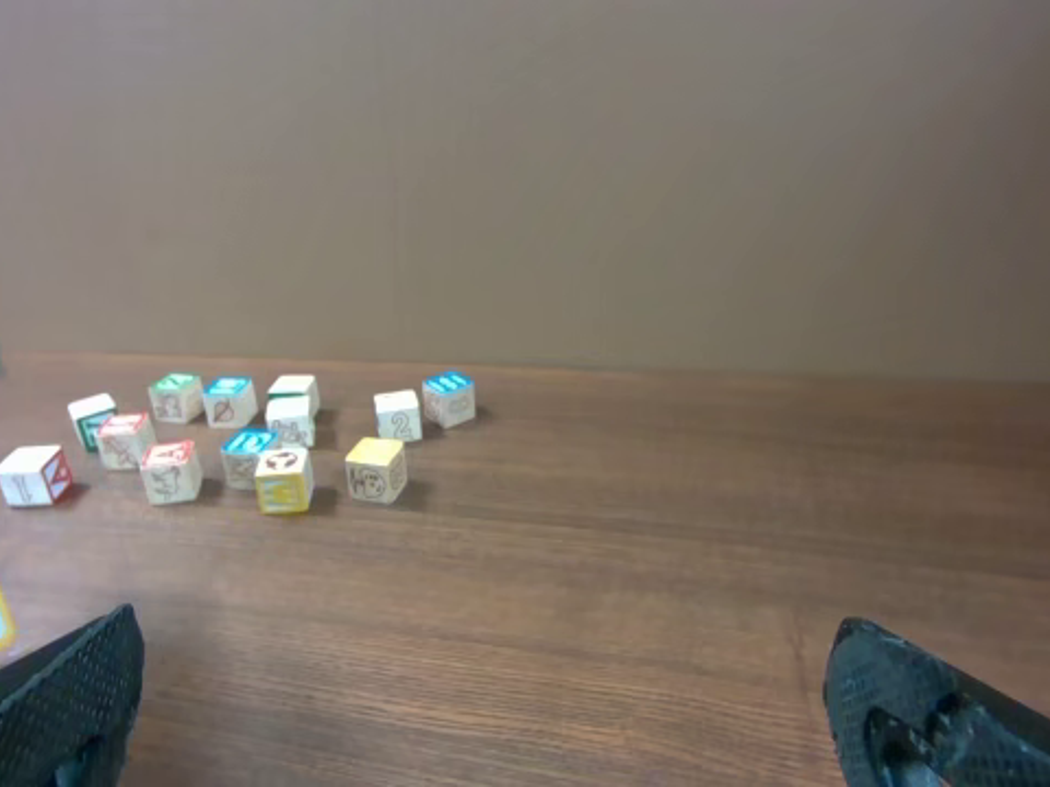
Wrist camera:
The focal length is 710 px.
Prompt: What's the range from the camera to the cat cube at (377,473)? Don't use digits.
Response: Eighteen inches

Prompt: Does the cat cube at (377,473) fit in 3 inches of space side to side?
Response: Yes

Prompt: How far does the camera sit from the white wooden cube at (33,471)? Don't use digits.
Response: Eighteen inches

